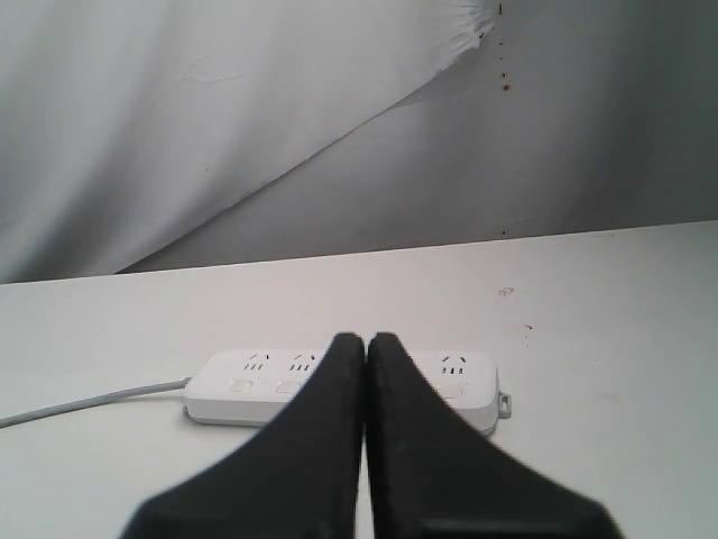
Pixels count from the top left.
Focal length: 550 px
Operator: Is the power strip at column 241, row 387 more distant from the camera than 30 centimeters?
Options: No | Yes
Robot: Yes
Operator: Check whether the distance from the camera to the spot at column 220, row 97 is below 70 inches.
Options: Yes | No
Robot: Yes
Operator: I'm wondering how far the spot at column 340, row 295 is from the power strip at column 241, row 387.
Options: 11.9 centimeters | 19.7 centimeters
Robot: 19.7 centimeters
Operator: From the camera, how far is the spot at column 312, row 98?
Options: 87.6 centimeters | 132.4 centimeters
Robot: 87.6 centimeters
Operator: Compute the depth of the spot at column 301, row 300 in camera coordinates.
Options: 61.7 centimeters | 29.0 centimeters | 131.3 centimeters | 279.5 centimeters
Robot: 61.7 centimeters
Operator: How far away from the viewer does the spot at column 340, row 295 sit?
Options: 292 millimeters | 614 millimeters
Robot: 614 millimeters
